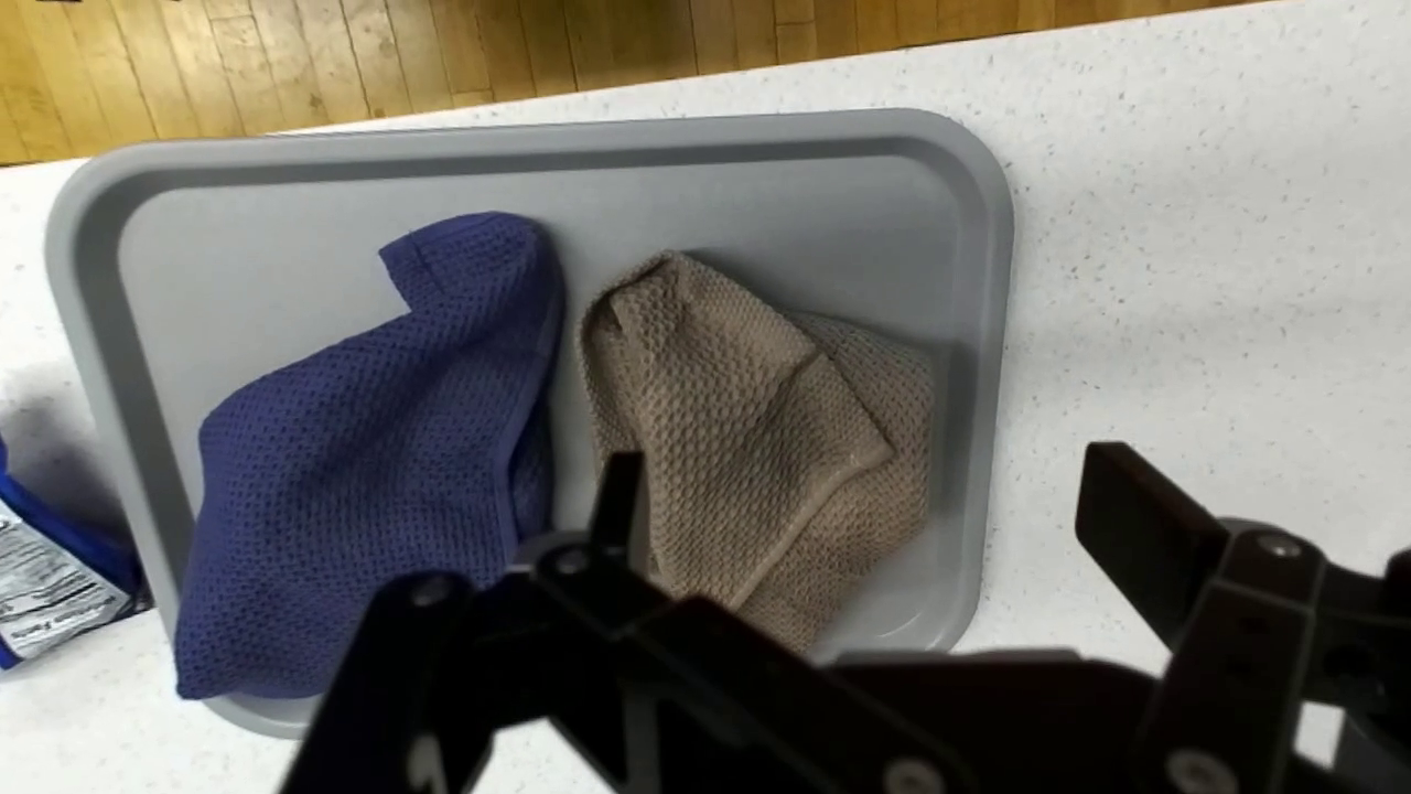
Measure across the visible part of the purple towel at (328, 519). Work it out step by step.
True size ≈ 23.4 cm
Edges: (176, 665), (563, 297)
Apparent size = √((563 - 176)² + (665 - 297)²) = 534 px
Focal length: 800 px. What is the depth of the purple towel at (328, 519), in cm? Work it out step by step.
Distance = focal length · true size / apparent size = 800 · 23.4 / 534 = 35.1 cm
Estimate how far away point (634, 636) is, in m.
0.093
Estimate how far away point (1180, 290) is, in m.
0.402
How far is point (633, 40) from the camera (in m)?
1.158
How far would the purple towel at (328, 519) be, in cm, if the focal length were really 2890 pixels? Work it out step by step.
Distance = focal length · true size / apparent size = 2890 · 23.4 / 534 = 126.6 cm
